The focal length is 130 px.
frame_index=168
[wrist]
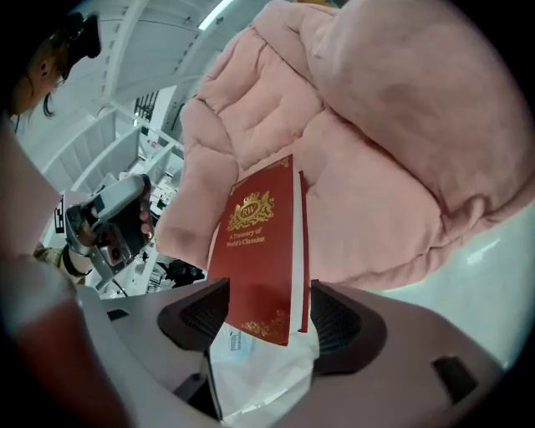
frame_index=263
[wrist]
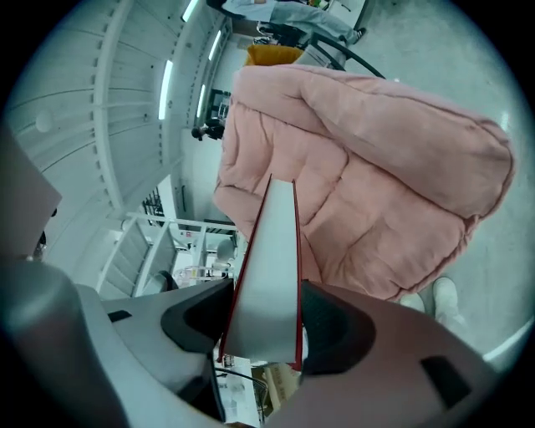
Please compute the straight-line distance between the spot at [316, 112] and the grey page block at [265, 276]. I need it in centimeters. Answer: roughly 39.2 centimeters
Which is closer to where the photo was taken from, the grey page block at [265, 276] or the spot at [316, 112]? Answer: the grey page block at [265, 276]
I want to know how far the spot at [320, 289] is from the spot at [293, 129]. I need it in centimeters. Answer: roughly 49.0 centimeters
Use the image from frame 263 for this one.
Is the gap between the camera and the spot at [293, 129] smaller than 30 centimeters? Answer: no
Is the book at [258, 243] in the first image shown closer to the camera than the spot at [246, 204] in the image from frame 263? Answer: yes
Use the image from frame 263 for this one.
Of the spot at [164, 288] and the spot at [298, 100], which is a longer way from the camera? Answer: the spot at [298, 100]
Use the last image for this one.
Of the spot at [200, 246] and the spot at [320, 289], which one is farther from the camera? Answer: the spot at [200, 246]
